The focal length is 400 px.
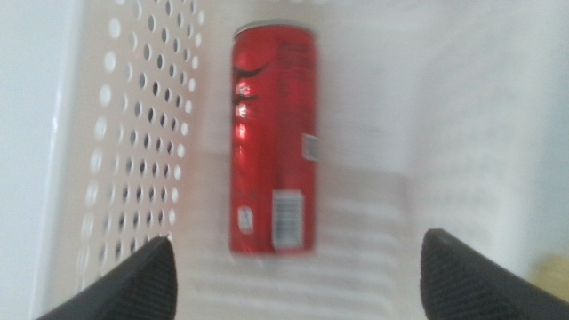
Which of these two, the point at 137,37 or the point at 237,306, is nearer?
the point at 137,37

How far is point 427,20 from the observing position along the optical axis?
299 millimetres

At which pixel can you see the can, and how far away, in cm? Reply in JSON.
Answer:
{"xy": [273, 138], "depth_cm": 23.5}

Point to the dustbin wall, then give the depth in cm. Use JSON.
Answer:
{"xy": [133, 133], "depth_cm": 20.9}

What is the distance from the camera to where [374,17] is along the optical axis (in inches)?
11.75

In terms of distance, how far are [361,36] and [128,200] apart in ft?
0.648

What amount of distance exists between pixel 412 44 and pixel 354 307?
195 mm

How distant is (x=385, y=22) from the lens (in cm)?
29.9

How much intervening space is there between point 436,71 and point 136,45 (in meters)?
0.208

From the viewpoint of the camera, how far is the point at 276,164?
234 mm

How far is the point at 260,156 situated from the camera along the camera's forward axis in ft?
0.771

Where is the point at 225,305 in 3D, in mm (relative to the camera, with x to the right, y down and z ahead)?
(-42, 105, 291)

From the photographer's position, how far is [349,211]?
0.947 feet

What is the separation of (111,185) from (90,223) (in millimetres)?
23

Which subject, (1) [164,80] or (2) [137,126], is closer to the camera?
(2) [137,126]

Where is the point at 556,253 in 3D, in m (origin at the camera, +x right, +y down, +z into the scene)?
(0.191, 0.066, 0.283)

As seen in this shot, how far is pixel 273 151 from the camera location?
23.4 cm

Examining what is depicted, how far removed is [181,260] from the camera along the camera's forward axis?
29.5 centimetres
